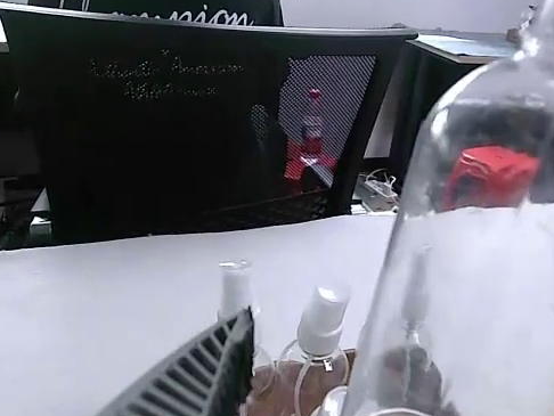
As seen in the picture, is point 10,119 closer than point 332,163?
No

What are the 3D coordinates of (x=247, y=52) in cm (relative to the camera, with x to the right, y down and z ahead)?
(-3.4, -18.0, 60.1)

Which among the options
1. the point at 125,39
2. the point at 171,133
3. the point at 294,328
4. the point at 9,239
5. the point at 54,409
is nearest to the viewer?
the point at 54,409

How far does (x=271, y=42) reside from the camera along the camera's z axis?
23.49 inches

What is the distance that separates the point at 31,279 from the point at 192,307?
0.150 metres

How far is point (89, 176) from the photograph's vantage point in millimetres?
670

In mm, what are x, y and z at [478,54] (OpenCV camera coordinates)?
(736, -562, 1866)

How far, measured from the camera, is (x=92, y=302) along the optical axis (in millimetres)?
451

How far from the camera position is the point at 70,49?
55.1 cm

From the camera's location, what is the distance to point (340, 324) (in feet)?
0.854

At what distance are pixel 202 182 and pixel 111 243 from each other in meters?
0.193

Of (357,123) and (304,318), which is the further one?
(357,123)

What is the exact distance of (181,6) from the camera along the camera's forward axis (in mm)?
868

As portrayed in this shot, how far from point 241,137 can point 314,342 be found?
0.441m

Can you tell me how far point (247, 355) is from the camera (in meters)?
0.115

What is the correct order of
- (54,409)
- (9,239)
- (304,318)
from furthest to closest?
(9,239), (54,409), (304,318)

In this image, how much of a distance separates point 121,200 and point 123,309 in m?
0.280

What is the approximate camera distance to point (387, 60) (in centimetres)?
66.6

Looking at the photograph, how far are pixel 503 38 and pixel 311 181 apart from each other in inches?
75.55

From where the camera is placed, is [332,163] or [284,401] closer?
[284,401]

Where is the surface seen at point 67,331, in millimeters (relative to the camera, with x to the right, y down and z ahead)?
(-168, 99, 420)

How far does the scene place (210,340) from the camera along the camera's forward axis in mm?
109

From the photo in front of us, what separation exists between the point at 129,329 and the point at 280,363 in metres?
0.189
